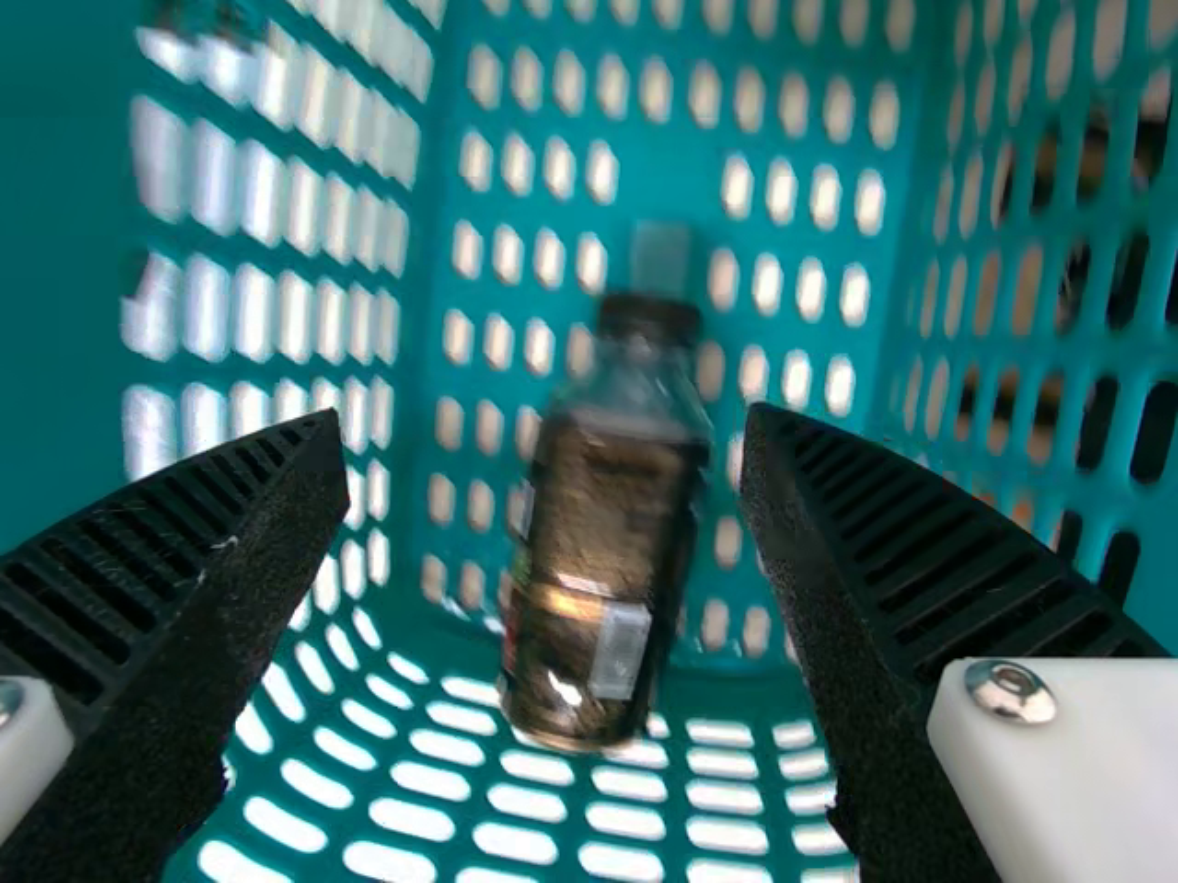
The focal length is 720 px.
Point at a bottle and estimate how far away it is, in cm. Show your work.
Location: (608, 525)
Edges: (569, 750), (646, 297)
Apparent size = √((646 - 569)² + (750 - 297)²) = 459 px
True size ≈ 16.1 cm
Depth = focal length × true size / apparent size = 720 × 16.1 / 459 = 25.3 cm
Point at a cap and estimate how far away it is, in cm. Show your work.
Location: (669, 322)
Edges: (598, 312), (700, 326)
Apparent size = √((700 - 598)² + (326 - 312)²) = 103 px
True size ≈ 3.6 cm
Depth = focal length × true size / apparent size = 720 × 3.6 / 103 = 25.2 cm
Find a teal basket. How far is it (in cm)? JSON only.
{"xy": [365, 210], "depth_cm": 25.4}
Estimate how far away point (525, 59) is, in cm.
29.4
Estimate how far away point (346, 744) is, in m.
0.248
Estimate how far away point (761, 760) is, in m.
0.265
